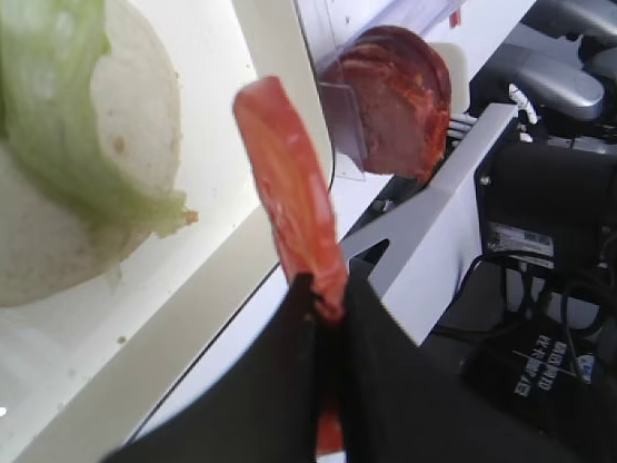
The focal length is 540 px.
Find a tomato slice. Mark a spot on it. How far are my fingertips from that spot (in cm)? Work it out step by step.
Where the fingertips would meet: at (331, 313), depth ≈ 12.1 cm
Tomato slice: at (294, 197), depth ≈ 10.7 cm
Forward = object depth - fingertip depth = 10.7 - 12.1 = -1.4 cm
Right of the fingertips ≈ -0.8 cm
Down from the fingertips ≈ -2.6 cm
Distance = √(forward² + right² + down²) = √((-1.4)² + (-0.8)² + (-2.6)²) = 3.1 cm
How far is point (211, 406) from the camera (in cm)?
6.8
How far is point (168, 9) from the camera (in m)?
0.190
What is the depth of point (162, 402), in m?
0.194
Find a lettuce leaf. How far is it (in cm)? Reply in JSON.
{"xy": [48, 80], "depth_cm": 13.5}
